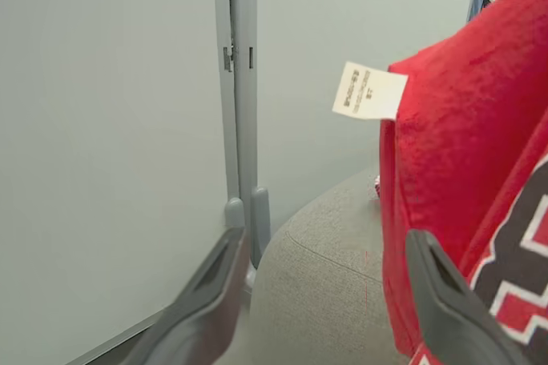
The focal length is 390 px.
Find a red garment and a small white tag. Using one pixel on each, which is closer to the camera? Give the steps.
Red garment: pixel (527, 142), depth ≈ 14.6 cm
Small white tag: pixel (370, 89), depth ≈ 17.5 cm
Compare the depths: 14.6 < 17.5
Answer: red garment
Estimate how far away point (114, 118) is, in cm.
51.8
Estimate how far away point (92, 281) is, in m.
0.569
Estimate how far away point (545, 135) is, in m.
0.140
